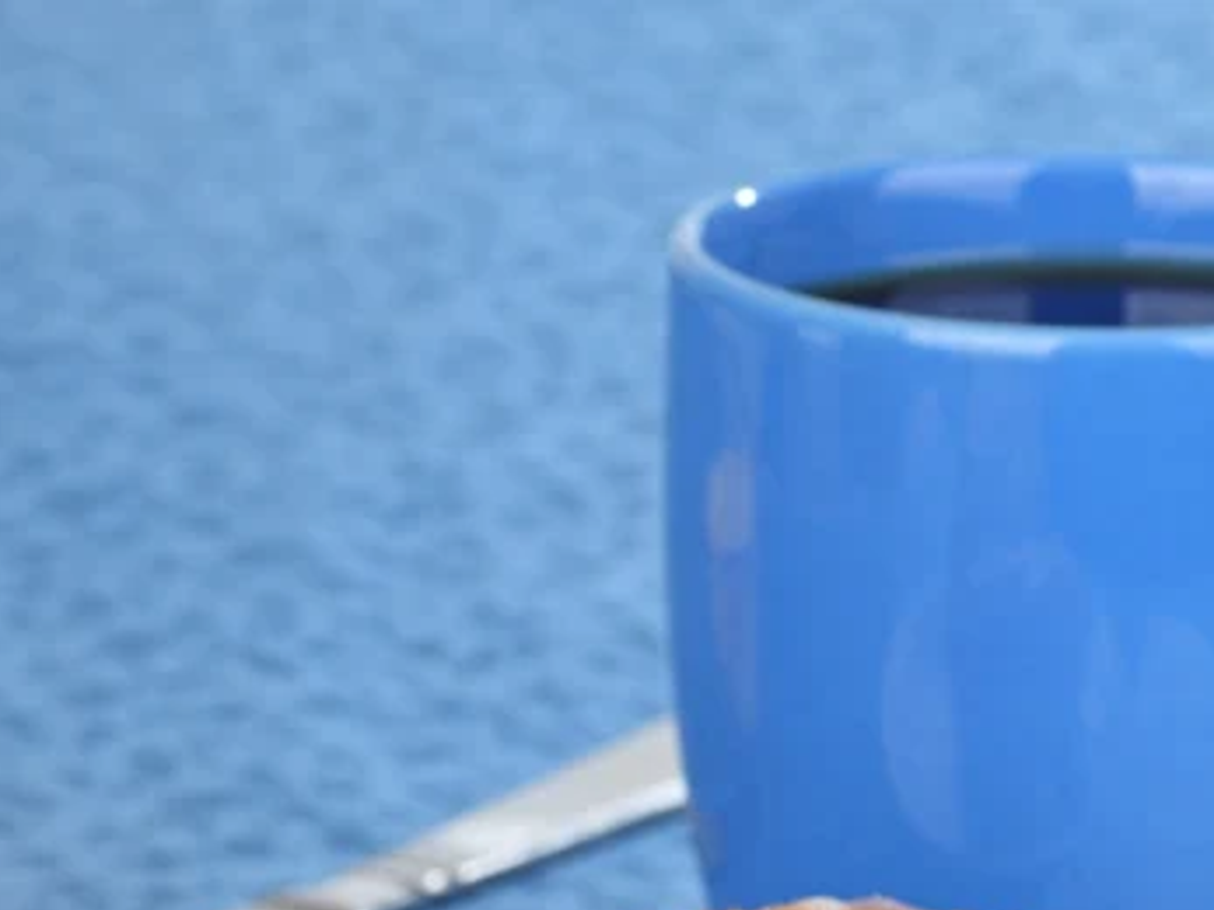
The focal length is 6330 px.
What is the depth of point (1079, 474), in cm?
63.7
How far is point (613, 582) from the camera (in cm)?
87.9
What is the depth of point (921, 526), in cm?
64.5
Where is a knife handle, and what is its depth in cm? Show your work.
Position in the image: (509, 831)
Edge pixels: (292, 908), (676, 761)
Size in the image = √((676 - 292)² + (908 - 761)²) = 411 px
Real size ≈ 5.0 cm
Depth = focal length × real size / size in the image = 6330 × 5.0 / 411 = 77.0 cm
